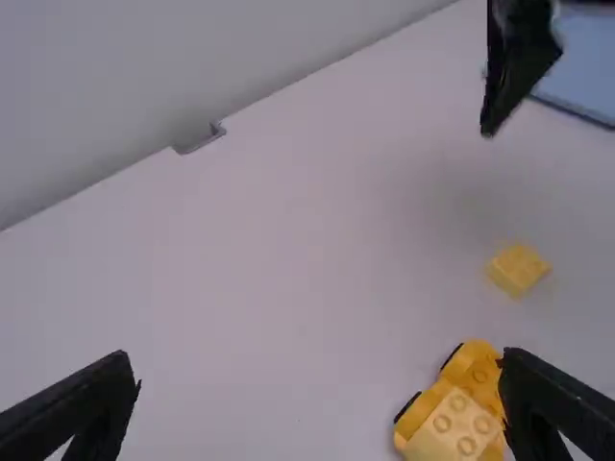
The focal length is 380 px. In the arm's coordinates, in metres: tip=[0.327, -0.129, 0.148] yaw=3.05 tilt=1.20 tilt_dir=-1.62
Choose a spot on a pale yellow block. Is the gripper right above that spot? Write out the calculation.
Pale yellow block: at (452, 430)
Where the gripper would land: below the picture
Offset right in the picture ≈ 0.064 m
Offset up in the picture ≈ 0.022 m
Picture right, in the arm's axes = (cos(yaw), sin(yaw)) = (cos(3.05), sin(3.05)) = (-0.996, 0.091)
Picture up, in the arm's axes = (-sin(yaw), cos(yaw)) = (-0.091, -0.996)
Move = offset right × picture right + offset up × picture up = 0.064 × (-0.996, 0.091) + 0.022 × (-0.091, -0.996) = (-0.066, -0.016) m
Goal = tip + move = (0.327, -0.129) + (-0.066, -0.016) = (0.261, -0.145) m
Length of the move = √((-0.066)² + (-0.016)²) = 0.068 m
Lined up (within 0.02 m)? 0.068 ≥ 0.02, so no
